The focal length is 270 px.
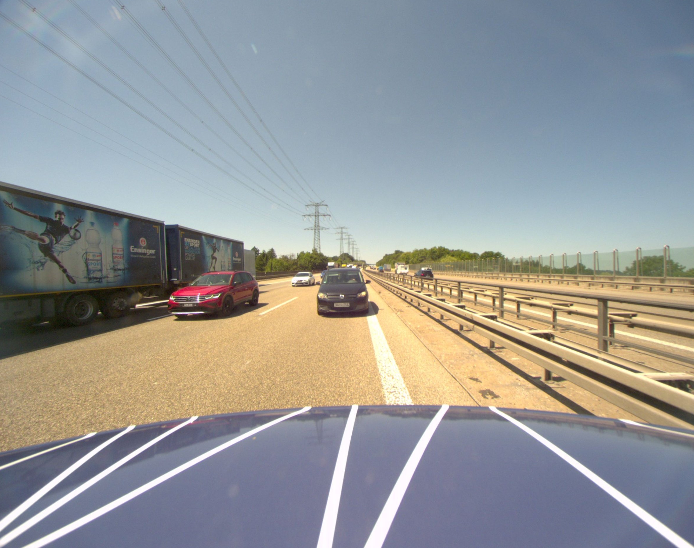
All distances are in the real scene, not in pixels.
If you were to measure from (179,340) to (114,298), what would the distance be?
201 inches

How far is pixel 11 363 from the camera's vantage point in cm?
558

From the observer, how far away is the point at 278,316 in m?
9.97

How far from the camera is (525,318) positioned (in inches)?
317

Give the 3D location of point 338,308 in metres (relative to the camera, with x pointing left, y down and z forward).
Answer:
(0.26, 1.11, 8.51)

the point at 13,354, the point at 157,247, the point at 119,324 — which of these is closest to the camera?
the point at 13,354

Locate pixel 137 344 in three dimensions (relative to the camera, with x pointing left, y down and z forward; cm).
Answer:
(506, 171, 664)

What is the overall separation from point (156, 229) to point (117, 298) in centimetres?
328

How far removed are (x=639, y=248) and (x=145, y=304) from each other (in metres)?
35.3

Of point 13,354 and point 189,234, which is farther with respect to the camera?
point 189,234

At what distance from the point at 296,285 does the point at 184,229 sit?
1333 centimetres

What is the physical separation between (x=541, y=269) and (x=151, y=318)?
4017 cm

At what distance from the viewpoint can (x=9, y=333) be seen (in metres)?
8.51

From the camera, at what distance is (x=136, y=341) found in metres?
7.02

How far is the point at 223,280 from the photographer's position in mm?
12569

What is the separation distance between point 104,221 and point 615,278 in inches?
1415

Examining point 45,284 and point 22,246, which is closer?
point 22,246

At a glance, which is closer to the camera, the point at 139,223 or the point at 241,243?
the point at 139,223

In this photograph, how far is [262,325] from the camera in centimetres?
855

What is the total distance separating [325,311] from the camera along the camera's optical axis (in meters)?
8.48

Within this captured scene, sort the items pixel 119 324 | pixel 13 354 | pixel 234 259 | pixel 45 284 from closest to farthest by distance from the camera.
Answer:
pixel 13 354 < pixel 45 284 < pixel 119 324 < pixel 234 259

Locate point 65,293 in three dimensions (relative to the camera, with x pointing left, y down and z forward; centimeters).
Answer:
(829, 57, 817)

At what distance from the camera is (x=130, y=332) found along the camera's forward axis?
26.7 feet
